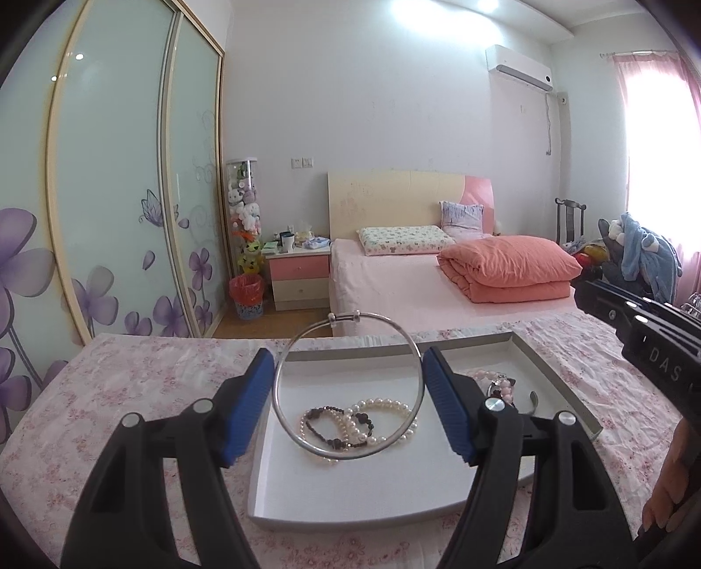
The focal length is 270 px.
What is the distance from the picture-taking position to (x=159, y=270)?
1135 mm

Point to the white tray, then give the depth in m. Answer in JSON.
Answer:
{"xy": [351, 512], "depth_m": 0.156}

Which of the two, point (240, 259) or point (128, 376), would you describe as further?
point (240, 259)

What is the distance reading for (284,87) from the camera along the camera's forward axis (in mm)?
1703

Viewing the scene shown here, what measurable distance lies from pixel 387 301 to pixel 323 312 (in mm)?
887

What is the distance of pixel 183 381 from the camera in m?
0.29

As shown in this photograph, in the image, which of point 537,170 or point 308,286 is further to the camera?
point 537,170

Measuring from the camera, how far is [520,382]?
0.899 ft

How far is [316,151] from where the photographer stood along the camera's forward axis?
76.58 inches

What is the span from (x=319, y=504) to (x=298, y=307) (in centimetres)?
189.4

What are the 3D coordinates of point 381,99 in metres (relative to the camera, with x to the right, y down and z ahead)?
(0.265, -1.538, 1.821)

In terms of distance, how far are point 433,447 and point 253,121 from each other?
7.613 ft

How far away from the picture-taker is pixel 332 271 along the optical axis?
1.80 meters

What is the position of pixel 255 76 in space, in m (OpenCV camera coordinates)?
(-0.776, -1.732, 1.623)

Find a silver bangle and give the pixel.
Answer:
(348,388)

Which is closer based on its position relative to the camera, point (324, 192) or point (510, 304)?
point (510, 304)

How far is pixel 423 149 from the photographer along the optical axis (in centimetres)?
201.0

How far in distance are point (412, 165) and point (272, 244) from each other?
51.60 inches

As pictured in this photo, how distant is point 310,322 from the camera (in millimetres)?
1854
